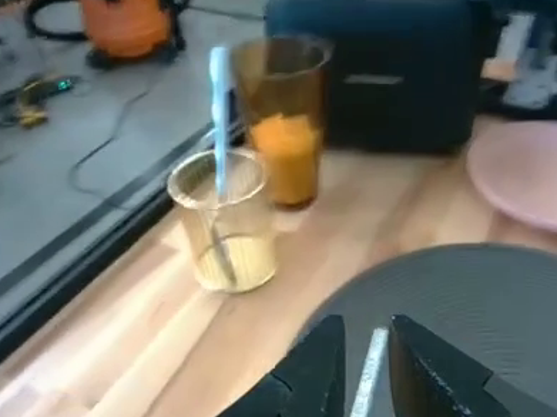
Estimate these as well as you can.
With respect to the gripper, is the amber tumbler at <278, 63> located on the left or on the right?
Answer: left
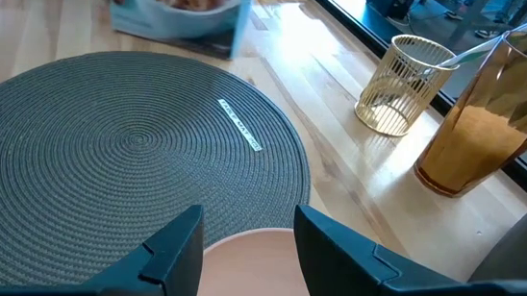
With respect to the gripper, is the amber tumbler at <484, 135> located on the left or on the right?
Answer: right
